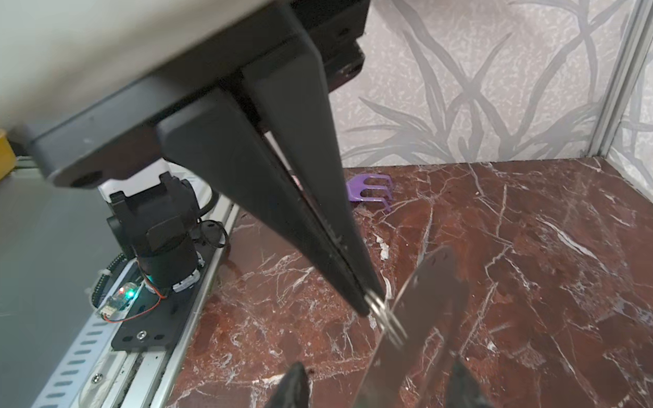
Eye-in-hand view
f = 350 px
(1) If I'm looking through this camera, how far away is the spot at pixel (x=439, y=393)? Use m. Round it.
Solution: 0.36 m
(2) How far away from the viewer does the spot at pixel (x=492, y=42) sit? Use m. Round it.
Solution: 0.60 m
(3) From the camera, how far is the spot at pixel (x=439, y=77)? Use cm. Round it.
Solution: 65 cm
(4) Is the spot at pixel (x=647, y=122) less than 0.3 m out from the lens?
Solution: no
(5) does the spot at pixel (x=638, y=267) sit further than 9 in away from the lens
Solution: yes
